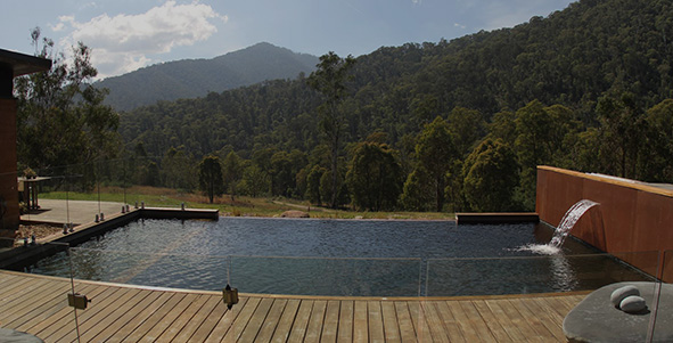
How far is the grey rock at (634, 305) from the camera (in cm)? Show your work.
Opposite edges: (619, 305), (646, 305)
Real span ≈ 21.2 cm
Apparent span = 646 − 619 = 27 px
Focal length ≈ 440 px
Distance = focal length × real span / apparent span = 440 × 21.2 / 27 = 345.5 cm
